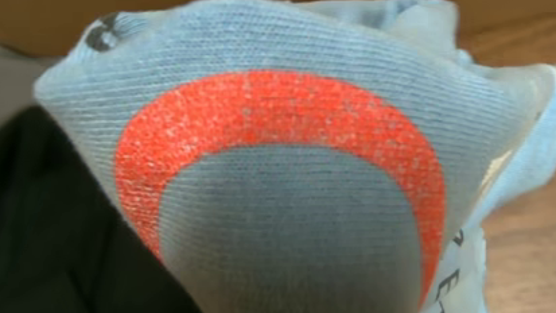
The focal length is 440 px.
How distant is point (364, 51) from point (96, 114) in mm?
45

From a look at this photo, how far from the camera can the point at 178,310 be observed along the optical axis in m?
0.21

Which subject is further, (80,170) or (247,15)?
(80,170)

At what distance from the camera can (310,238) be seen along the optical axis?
74 millimetres

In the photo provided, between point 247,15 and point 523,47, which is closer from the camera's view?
point 247,15

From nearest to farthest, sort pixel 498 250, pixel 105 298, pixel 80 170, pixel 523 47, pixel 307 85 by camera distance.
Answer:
1. pixel 307 85
2. pixel 105 298
3. pixel 80 170
4. pixel 498 250
5. pixel 523 47

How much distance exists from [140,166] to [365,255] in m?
0.04

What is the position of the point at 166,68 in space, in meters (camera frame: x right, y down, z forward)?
(-0.018, -0.014, 0.072)

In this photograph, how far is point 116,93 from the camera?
0.07 meters

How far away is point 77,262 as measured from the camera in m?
0.22

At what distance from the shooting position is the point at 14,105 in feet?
0.93

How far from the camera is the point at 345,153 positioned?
7.3 cm

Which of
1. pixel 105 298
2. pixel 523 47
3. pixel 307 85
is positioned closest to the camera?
pixel 307 85

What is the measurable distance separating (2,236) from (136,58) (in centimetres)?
21.3

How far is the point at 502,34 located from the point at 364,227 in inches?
13.09

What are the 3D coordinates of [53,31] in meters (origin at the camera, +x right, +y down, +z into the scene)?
(-0.147, -0.082, 0.300)

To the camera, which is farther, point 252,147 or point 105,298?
point 105,298

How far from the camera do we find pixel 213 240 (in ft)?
0.25

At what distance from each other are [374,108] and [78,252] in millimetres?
201

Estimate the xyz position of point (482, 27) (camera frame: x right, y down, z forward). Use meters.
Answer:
(0.165, -0.104, 0.342)

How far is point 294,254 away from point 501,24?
0.34m

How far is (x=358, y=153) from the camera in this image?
7.3cm

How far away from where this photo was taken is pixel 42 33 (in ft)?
0.98
